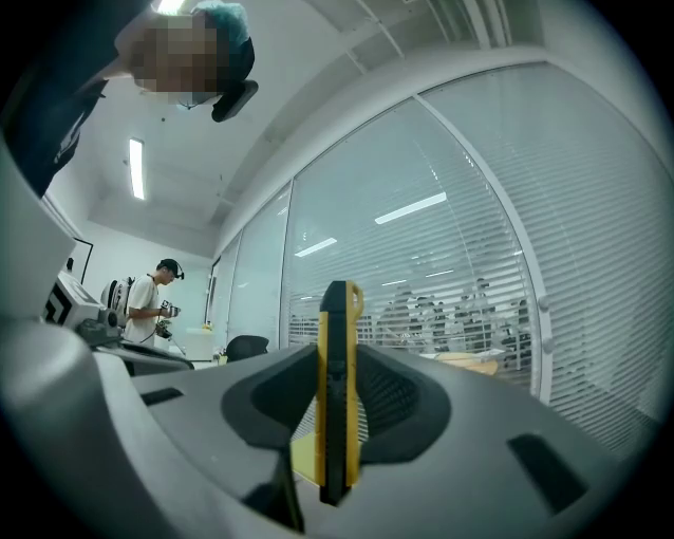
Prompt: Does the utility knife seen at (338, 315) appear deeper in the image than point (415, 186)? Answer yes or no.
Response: no

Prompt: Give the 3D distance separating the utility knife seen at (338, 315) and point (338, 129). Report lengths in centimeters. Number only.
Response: 140.4

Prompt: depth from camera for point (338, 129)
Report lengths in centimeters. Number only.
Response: 98.5

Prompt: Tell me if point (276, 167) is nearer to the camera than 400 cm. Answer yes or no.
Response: yes

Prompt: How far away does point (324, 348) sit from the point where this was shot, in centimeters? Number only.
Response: 10.9

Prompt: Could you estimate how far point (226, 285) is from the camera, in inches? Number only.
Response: 72.4

